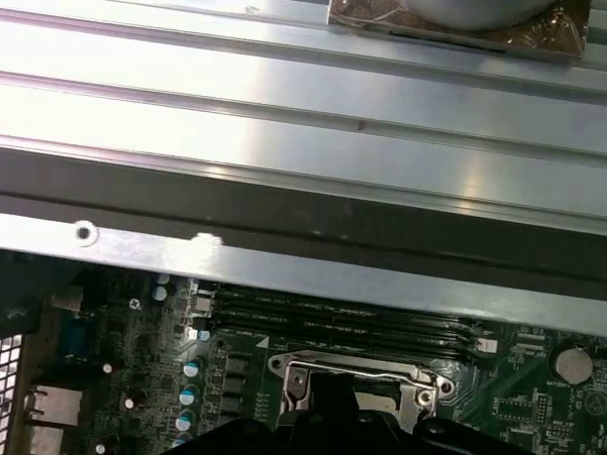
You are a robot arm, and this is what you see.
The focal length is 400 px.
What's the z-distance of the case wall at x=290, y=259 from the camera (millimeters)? 73 mm
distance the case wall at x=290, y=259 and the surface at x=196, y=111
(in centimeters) 20.8 cm
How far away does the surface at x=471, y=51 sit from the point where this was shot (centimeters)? 25.3 cm
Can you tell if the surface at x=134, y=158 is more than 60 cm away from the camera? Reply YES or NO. NO
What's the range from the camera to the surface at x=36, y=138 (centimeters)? 24.9 cm
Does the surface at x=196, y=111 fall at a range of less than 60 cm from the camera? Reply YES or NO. YES
